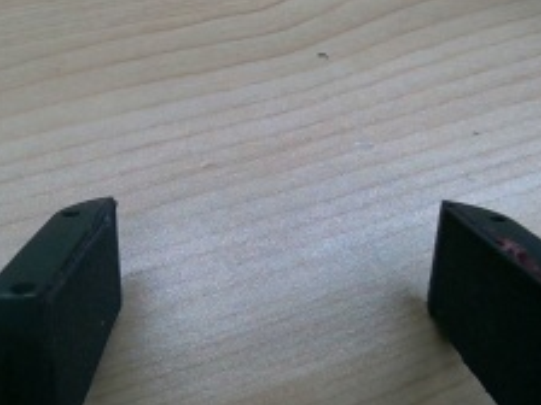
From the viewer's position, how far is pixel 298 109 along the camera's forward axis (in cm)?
13.4

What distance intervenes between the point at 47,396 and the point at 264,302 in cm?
5.2

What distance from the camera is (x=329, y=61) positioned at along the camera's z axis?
0.143 metres

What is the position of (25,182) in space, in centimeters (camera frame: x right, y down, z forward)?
(-5.7, -0.5, 11.7)

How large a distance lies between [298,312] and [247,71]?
0.067 meters

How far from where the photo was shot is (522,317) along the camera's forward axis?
73 millimetres

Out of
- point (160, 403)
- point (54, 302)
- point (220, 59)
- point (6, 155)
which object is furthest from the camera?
point (220, 59)

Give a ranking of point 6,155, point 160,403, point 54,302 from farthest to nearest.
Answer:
point 6,155 → point 160,403 → point 54,302

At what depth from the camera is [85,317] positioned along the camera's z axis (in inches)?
2.89

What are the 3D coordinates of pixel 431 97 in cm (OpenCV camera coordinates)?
(4.1, -2.7, 14.0)

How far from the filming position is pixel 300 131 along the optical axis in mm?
131

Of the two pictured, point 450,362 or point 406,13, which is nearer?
point 450,362

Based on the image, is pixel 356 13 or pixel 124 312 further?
pixel 356 13

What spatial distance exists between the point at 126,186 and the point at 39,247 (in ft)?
0.155

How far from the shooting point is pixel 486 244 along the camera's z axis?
0.080 m

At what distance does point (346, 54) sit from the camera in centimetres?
14.5

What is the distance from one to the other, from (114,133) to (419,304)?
3.15 inches

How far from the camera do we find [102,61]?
137 millimetres

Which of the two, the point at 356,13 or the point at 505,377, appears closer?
the point at 505,377

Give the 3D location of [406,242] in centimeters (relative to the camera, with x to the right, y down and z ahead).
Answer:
(3.0, 0.9, 11.8)

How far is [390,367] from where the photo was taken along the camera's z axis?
0.342 feet

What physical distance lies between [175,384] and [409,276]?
0.177 ft

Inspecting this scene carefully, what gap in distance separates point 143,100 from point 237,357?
69 mm
